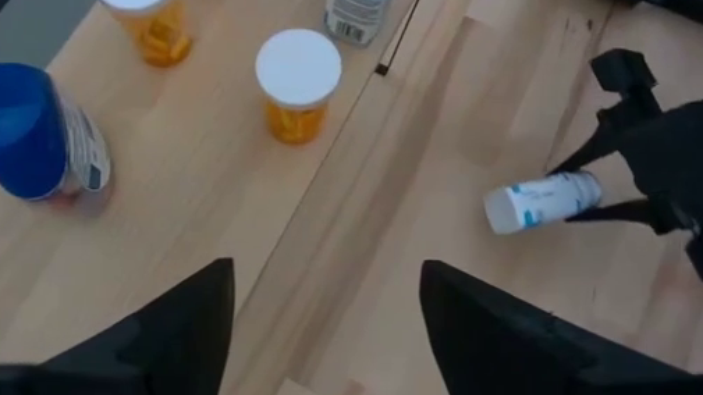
### Trimming a strip off just one side edge, which side, right or left, would you crop to cut out the white cap @ (x=298, y=57) but keep the blue-topped bottle @ (x=32, y=138)?
Right.

### To bring the blue-topped bottle @ (x=32, y=138) horizontally closer to the white cap @ (x=298, y=57), is moving it leftward in the image the wrong way?
Yes.

